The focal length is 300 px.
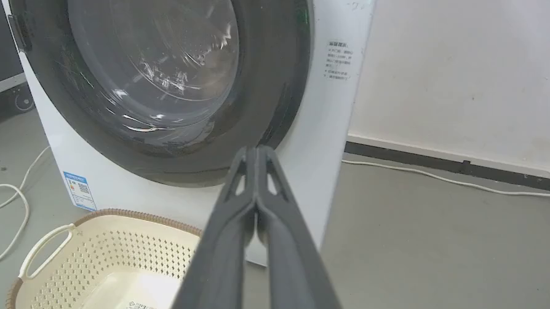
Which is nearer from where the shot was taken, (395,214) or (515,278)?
(515,278)

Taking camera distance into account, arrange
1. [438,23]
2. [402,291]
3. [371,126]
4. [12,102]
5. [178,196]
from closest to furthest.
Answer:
1. [178,196]
2. [402,291]
3. [438,23]
4. [371,126]
5. [12,102]

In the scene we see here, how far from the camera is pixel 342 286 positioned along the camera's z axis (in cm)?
65.1

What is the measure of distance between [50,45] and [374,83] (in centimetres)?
80.6

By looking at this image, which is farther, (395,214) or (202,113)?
(395,214)

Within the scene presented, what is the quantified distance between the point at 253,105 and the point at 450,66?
0.694 m

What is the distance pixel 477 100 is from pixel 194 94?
0.790m

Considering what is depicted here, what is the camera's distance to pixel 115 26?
1.505ft

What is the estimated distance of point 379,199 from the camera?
881mm

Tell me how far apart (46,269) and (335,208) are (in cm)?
65.9

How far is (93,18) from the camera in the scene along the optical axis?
1.481 feet

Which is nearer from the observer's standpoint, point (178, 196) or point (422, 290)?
point (178, 196)

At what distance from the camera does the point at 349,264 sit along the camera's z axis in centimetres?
69.9

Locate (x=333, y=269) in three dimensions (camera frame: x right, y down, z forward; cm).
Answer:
(12.6, 25.2, 68.4)

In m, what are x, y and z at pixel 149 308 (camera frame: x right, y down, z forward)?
(-0.240, 0.295, 0.566)

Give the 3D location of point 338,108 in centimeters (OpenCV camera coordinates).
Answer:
(8.3, -6.2, 40.5)

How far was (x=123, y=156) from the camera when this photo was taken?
506 mm

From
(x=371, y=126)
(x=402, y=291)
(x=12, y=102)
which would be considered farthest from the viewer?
(x=12, y=102)

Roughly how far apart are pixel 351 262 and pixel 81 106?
639 millimetres

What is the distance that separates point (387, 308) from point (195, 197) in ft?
1.435

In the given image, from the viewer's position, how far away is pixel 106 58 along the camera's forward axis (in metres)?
0.493

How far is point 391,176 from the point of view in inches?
38.21

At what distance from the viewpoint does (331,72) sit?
1.251ft
